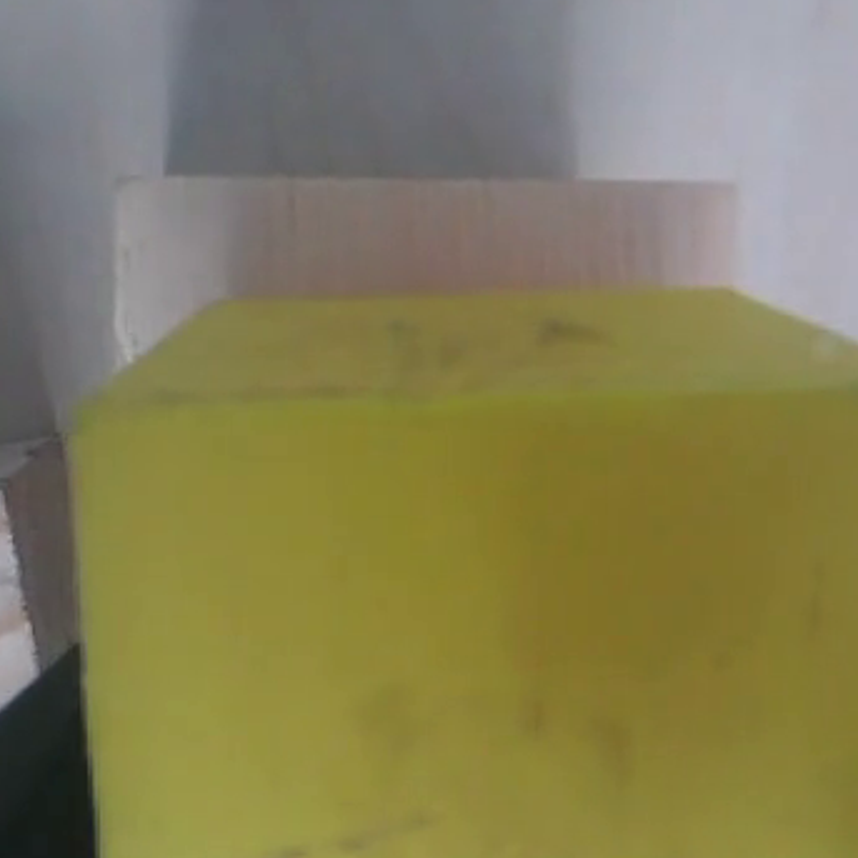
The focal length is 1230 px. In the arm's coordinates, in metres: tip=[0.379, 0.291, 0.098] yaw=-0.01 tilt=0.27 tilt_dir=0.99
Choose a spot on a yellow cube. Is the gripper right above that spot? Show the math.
Yellow cube: at (514, 619)
Going straight down, the gripper lands at: (390, 438)
Error right in the picture ≈ -0.006 m (as if seen from straight overhead; perspective puts the point's pixel right of the landing spot)
Error up in the picture ≈ 0.022 m (as if seen from straight overhead; perspective puts the point's pixel below the landing spot)
Picture right, in the arm's axes = (cos(yaw), sin(yaw)) = (cos(-0.01), sin(-0.01)) = (1.000, -0.010)
Picture up, in the arm's axes = (-sin(yaw), cos(yaw)) = (0.010, 1.000)
Move = error right × picture right + error up × picture up = -0.006 × (1.000, -0.010) + 0.022 × (0.010, 1.000) = (-0.006, 0.022) m
Goal = tip + move = (0.379, 0.291) + (-0.006, 0.022) = (0.373, 0.313) m
Length of the move = √((-0.006)² + 0.022²) = 0.023 m
Lined up (within 0.02 m)? 0.023 ≥ 0.02, so no
